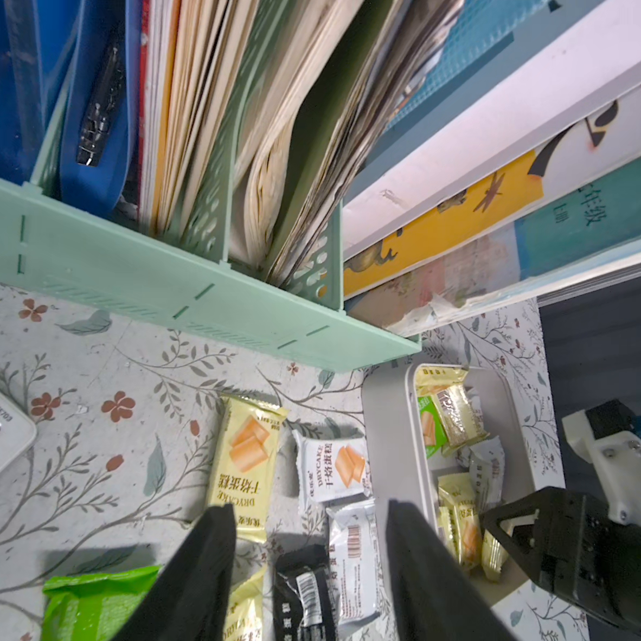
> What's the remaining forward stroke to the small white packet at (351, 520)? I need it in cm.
12.3
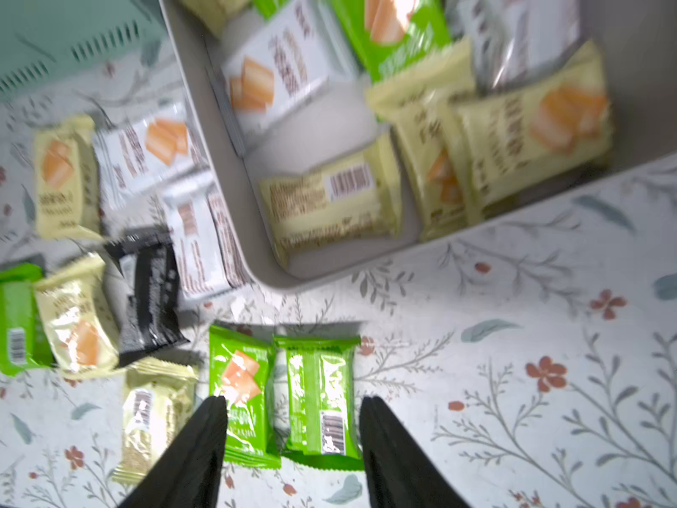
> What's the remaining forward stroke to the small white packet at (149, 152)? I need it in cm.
13.4
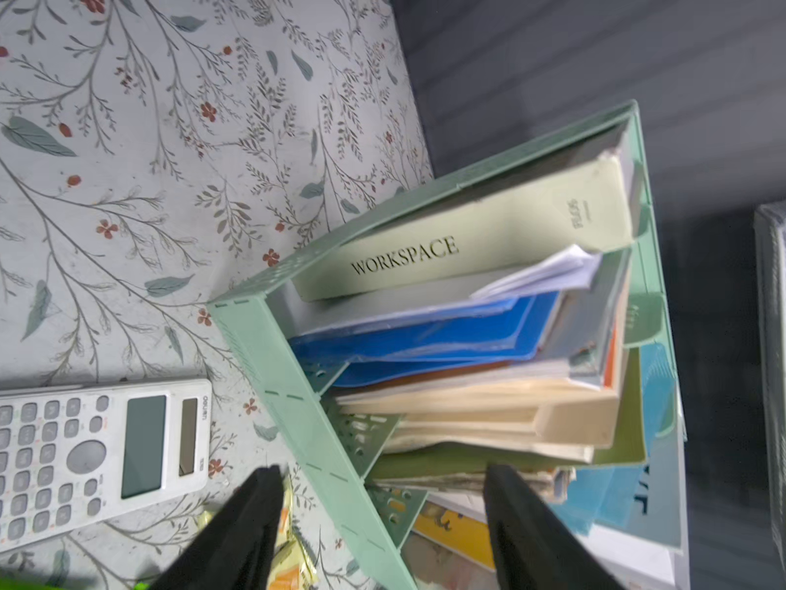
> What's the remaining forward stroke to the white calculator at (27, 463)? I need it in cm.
6.2
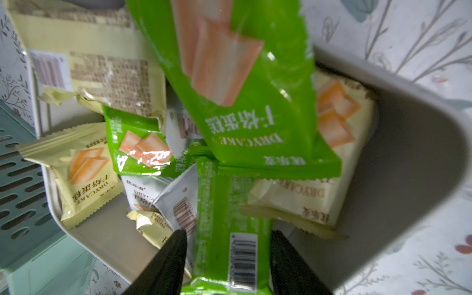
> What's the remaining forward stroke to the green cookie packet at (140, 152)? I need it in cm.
3.4
